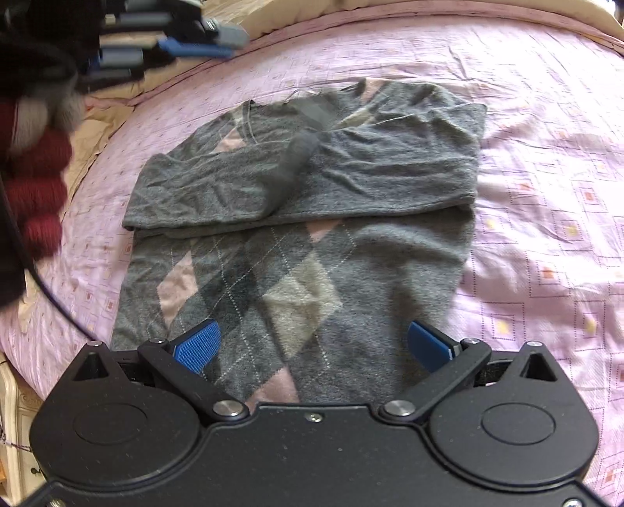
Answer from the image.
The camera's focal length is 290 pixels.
Operator: For this image, is point (387, 51) less than 30 cm away from the camera?
Robot: No
Operator: What's the straight distance from point (208, 184) over to the pink bedsheet @ (546, 195)? Round it.
Robot: Approximately 36 cm
Operator: depth of the small grey argyle sweater @ (304, 281)
Round it.
Robot: Approximately 24 cm
Operator: Quick one: depth of the pink bedsheet @ (546, 195)? Round it.
Robot: Approximately 20 cm
